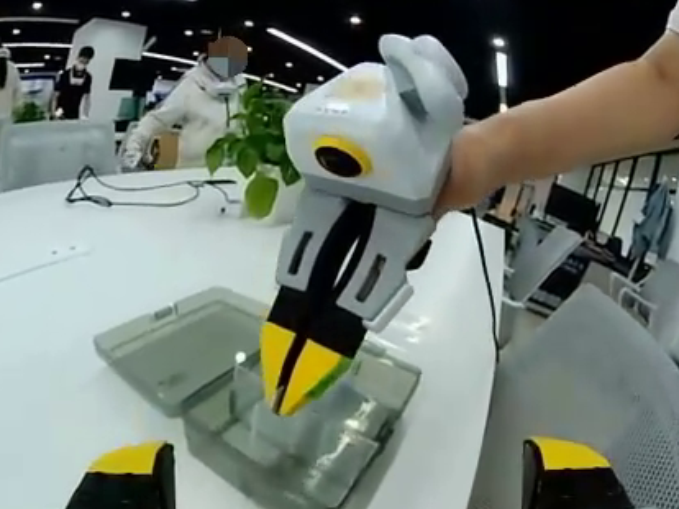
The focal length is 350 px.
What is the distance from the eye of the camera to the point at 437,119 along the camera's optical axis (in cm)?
13.9

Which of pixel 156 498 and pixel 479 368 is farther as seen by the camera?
pixel 479 368

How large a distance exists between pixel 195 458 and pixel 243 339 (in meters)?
0.124

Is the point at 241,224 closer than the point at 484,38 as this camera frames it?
Yes

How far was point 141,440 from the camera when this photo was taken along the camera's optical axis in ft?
0.615

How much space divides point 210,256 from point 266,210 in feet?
0.689

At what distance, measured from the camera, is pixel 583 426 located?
20.0 cm

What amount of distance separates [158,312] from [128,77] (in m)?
3.766

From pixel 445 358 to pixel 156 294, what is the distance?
1.167 feet

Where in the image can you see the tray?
[338, 450]

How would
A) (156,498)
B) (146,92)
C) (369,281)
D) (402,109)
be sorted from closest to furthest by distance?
1. (156,498)
2. (402,109)
3. (369,281)
4. (146,92)

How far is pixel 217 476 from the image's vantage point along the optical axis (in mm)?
182

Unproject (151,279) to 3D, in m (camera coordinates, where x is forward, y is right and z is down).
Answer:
(0.404, -0.245, 0.028)

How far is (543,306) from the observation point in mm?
2691

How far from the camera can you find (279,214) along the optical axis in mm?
735

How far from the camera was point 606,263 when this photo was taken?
2.300 m

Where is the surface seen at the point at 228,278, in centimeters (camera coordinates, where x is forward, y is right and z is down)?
(45.8, -15.2, 3.0)

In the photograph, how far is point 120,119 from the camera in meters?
2.860
